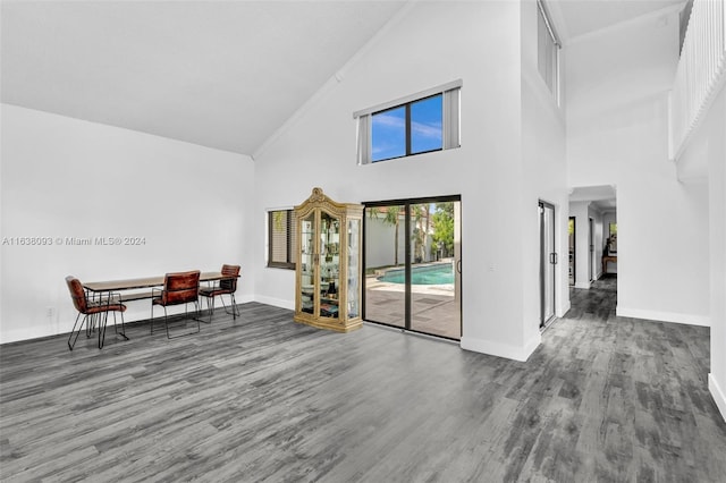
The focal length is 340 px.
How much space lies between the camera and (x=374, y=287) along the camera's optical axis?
19.0 feet

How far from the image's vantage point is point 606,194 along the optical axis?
7.43 metres

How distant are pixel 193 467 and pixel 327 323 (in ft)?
10.4

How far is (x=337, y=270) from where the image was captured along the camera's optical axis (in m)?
5.34

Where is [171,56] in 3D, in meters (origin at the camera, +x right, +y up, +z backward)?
(-2.47, 2.39, -4.41)

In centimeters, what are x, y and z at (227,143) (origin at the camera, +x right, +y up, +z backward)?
(-262, 190, -661)

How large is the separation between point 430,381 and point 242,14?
4761 millimetres

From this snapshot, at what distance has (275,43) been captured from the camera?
4.79 m

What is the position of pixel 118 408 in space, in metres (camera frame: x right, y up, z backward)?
(-2.01, -1.38, -2.82)

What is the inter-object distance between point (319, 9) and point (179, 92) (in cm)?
235

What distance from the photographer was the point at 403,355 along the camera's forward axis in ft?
13.2

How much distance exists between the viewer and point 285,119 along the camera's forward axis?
21.2 ft

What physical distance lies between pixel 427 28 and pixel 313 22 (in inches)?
61.3

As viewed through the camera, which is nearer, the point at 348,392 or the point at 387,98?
the point at 348,392

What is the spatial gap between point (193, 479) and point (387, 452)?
1168 millimetres

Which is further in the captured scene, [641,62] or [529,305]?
[641,62]

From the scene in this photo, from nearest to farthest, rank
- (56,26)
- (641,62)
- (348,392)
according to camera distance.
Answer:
(348,392), (56,26), (641,62)

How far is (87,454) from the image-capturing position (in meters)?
2.23

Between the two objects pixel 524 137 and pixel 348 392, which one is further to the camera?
pixel 524 137

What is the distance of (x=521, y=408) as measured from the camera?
9.09 feet

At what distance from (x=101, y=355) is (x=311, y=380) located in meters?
2.72

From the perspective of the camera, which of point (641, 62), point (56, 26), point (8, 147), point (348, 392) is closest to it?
point (348, 392)

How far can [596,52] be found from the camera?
6191 millimetres
